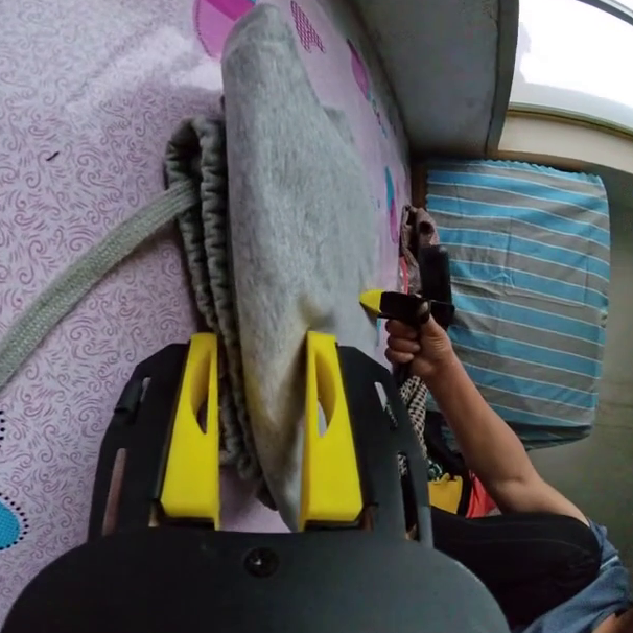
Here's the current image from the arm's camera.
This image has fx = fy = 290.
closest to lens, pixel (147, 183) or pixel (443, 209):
Pixel (147, 183).
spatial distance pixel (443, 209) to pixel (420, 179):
7.4 inches.
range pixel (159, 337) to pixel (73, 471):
3.1 inches.
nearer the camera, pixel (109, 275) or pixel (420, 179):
Pixel (109, 275).
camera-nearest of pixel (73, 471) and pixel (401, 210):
Pixel (73, 471).
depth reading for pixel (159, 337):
5.3 inches.
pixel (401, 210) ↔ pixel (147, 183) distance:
40.6 inches.
